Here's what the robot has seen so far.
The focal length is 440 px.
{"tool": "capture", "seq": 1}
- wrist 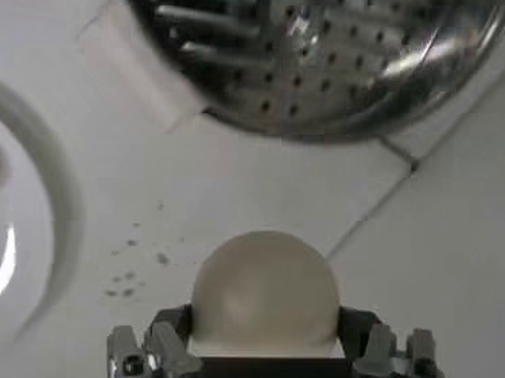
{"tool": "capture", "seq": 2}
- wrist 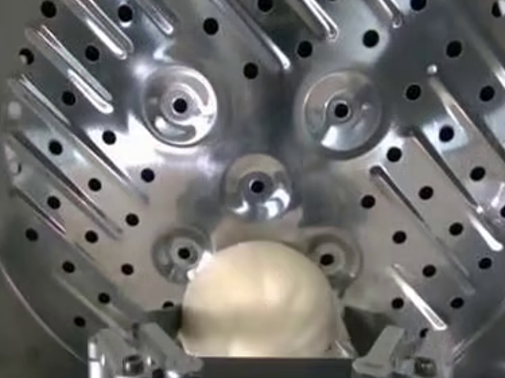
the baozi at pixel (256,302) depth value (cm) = 21.5
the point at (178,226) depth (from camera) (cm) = 21.8
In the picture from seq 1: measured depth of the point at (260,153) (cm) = 52.6
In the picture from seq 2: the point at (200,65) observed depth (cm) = 19.6
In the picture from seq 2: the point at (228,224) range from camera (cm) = 21.6
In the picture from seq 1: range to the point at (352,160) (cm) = 55.9
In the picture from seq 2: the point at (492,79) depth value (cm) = 19.4
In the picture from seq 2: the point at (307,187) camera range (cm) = 21.0
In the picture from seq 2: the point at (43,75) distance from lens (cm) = 19.9
